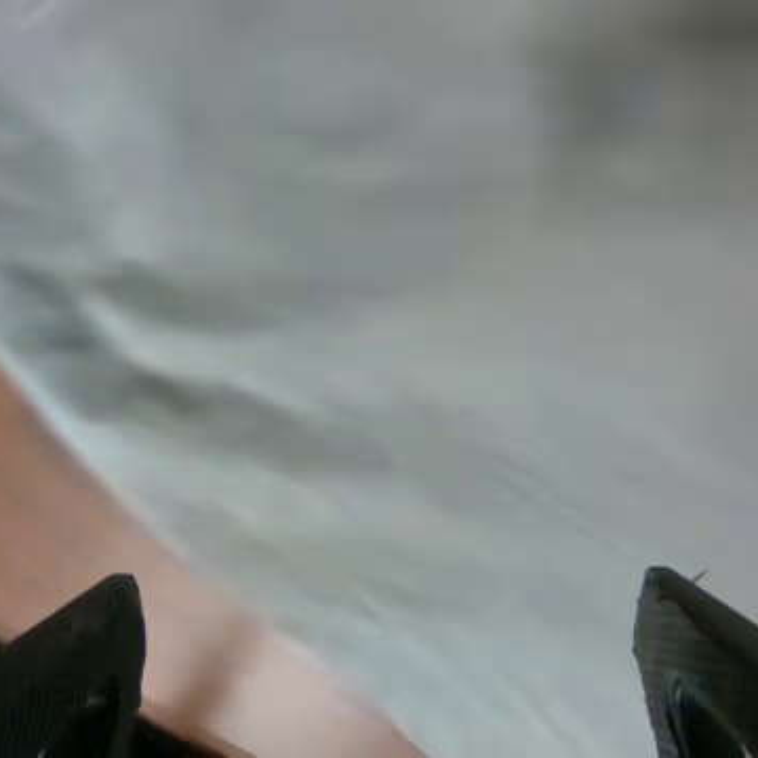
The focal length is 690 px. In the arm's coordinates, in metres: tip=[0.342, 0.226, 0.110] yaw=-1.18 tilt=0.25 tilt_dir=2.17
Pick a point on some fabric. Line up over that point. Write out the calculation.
Fabric: pixel (510, 297)
Where the gripper would land: (489, 302)
Offset right in the image ≈ 0.006 m
Offset up in the image ≈ 0.002 m
Image right, in the arm's axes = (cos(yaw), sin(yaw)) = (cos(-1.18), sin(-1.18)) = (0.381, -0.925)
Image up, in the arm's axes = (-sin(yaw), cos(yaw)) = (0.925, 0.381)
Move = offset right × image right + offset up × image up = 0.006 × (0.381, -0.925) + 0.002 × (0.925, 0.381) = (0.004, -0.005) m
New position = tip + move = (0.342, 0.226) + (0.004, -0.005) = (0.346, 0.221) m
Distance to move = √(0.004² + (-0.005)²) = 0.006 m
Lined up before the move (within 0.02 m)? 0.006 < 0.02, so yes
